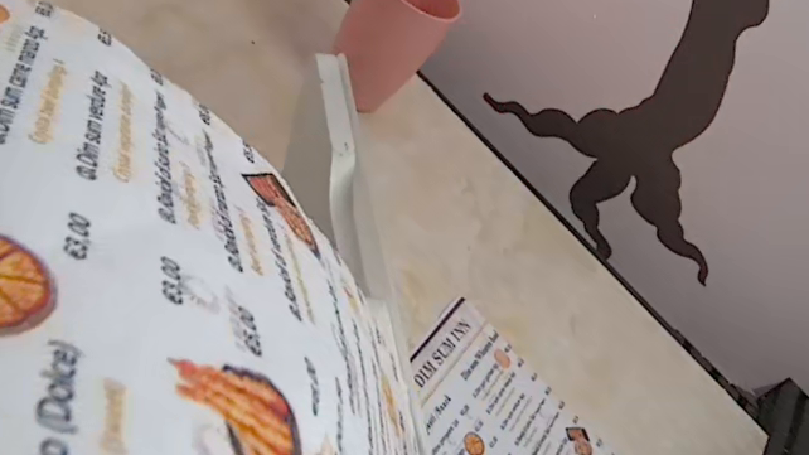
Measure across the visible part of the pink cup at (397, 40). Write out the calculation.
Physical size ≈ 6.9 cm
Endpoints: (347, 8), (426, 59)
Apparent size = √((426 − 347)² + (59 − 8)²) = 94 px
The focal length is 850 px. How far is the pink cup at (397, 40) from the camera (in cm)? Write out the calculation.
Distance = focal length × physical size / apparent size = 850 × 6.9 / 94 = 62.4 cm
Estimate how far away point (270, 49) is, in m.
0.692
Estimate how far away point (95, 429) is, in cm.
7.2
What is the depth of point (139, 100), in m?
0.134
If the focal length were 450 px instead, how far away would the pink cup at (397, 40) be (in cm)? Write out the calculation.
Distance = focal length × physical size / apparent size = 450 × 6.9 / 94 = 33.0 cm
